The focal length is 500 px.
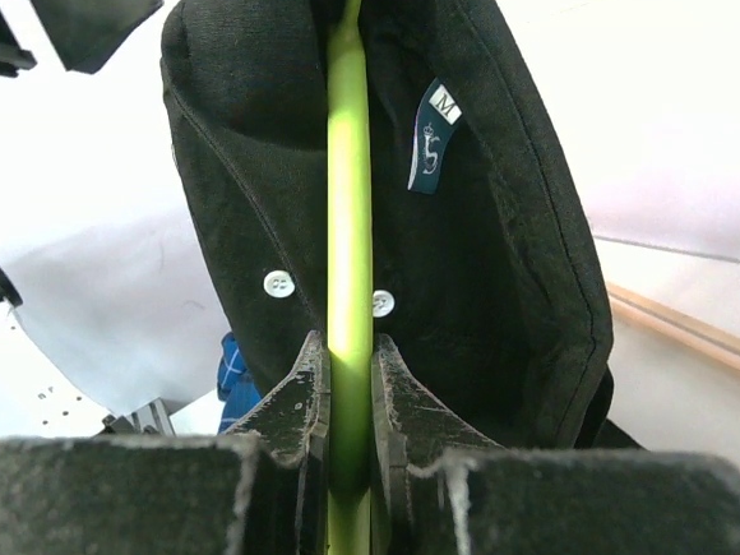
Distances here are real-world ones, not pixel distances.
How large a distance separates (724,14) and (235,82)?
2.220ft

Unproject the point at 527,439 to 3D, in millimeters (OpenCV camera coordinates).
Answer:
(55, 56, 173)

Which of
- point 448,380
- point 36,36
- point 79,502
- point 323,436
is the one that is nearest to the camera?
point 79,502

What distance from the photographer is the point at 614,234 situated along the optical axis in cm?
84.0

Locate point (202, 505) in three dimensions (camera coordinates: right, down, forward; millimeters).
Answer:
(-11, 15, 32)

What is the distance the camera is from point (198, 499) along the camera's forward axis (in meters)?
0.032

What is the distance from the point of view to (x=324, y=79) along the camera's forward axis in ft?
0.453

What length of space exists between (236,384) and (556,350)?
50.3 centimetres

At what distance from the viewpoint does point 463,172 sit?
0.537 ft

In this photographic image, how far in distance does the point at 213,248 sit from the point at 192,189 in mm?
20

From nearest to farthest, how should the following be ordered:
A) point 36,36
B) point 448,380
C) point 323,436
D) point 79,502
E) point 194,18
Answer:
point 79,502 < point 323,436 < point 194,18 < point 448,380 < point 36,36

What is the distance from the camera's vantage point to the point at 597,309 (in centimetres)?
15.5

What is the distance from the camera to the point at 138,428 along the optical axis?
0.742m

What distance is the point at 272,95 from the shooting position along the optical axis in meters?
0.133

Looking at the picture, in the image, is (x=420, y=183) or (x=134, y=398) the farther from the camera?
(x=134, y=398)

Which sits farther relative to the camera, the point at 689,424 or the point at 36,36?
the point at 36,36

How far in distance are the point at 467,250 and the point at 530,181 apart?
0.035 meters

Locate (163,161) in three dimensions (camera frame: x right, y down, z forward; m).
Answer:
(-0.305, -0.172, 0.732)

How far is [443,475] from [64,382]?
0.557 m

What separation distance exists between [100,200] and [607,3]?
29.54 inches

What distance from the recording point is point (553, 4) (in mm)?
741

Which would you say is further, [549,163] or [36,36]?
[36,36]

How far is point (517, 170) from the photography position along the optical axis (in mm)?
147
